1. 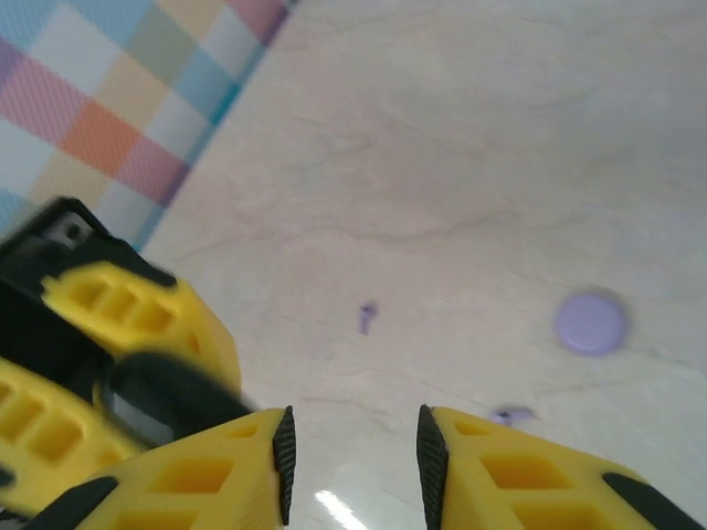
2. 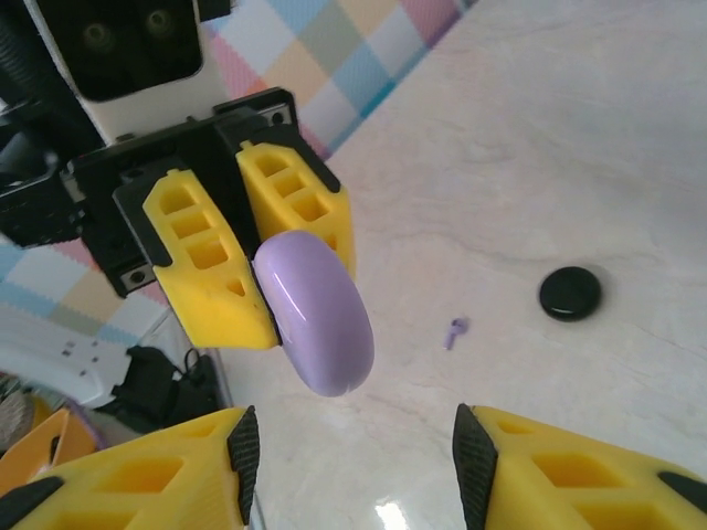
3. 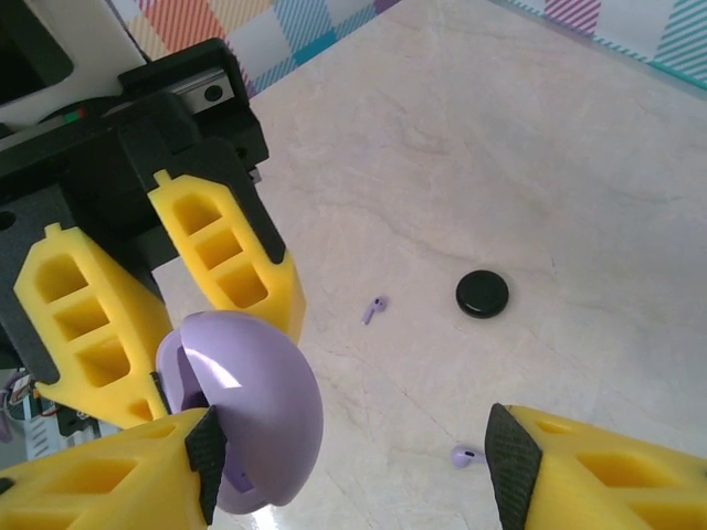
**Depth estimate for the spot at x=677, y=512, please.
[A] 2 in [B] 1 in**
[A]

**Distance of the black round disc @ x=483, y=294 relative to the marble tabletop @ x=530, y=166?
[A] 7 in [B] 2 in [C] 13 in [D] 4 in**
[A]

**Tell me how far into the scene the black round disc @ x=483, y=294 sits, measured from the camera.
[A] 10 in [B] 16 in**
[B]

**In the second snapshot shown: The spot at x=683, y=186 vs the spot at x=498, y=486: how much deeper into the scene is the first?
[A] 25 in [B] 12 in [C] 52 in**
[B]

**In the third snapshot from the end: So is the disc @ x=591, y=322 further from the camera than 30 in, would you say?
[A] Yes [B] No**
[B]

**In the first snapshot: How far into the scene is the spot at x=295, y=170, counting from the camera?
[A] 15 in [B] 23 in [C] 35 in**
[B]

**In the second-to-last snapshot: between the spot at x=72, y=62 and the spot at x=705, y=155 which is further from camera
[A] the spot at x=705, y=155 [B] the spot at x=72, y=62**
[A]

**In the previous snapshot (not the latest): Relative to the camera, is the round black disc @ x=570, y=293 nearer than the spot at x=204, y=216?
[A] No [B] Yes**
[A]

